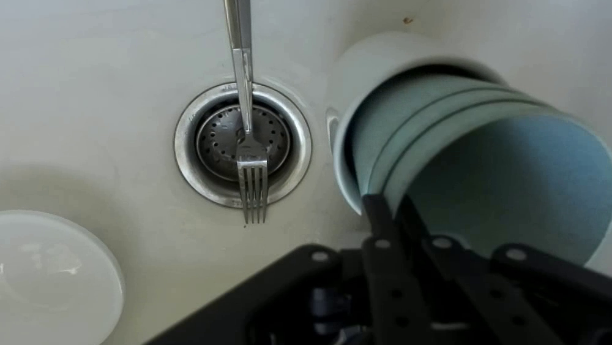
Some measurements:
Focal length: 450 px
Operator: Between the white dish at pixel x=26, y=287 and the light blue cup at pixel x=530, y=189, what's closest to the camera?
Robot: The light blue cup.
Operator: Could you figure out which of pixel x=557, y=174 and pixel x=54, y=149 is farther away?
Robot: Pixel x=54, y=149.
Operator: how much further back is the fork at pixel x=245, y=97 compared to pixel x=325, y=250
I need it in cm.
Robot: 23.1 centimetres.
